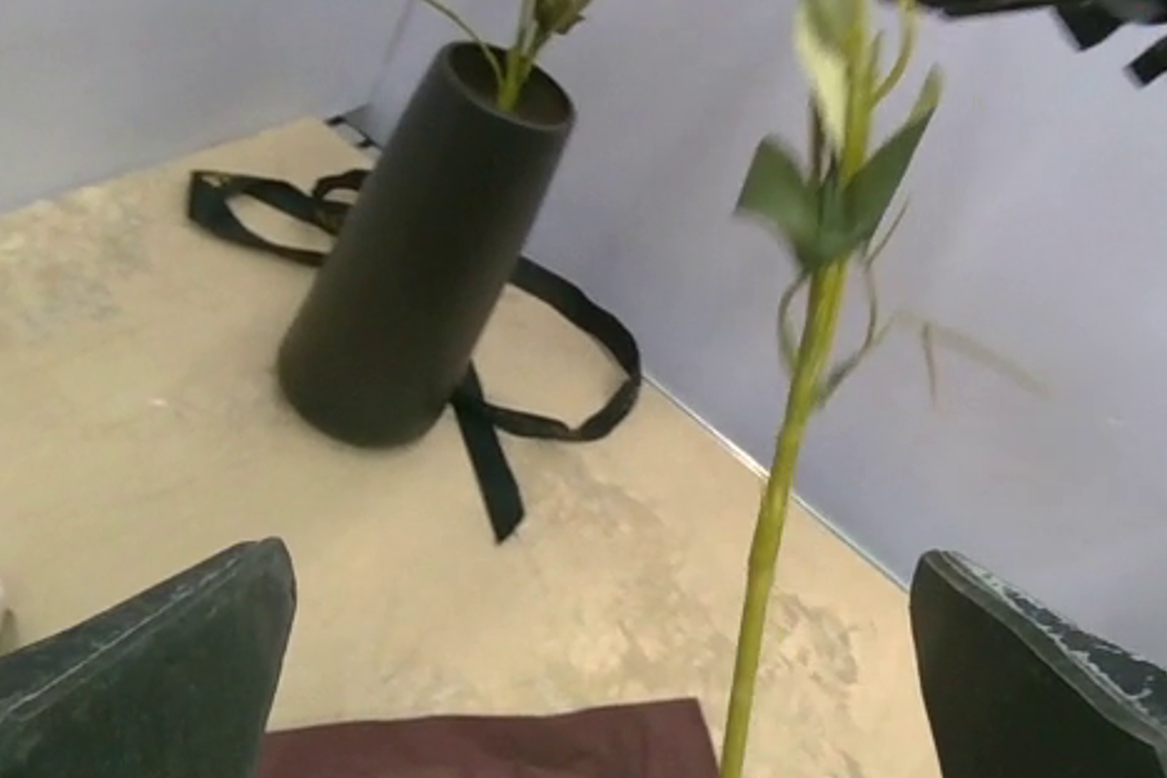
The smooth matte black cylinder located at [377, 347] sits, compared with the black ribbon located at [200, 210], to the right in the photo.
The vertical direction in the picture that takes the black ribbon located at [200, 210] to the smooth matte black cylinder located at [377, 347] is down.
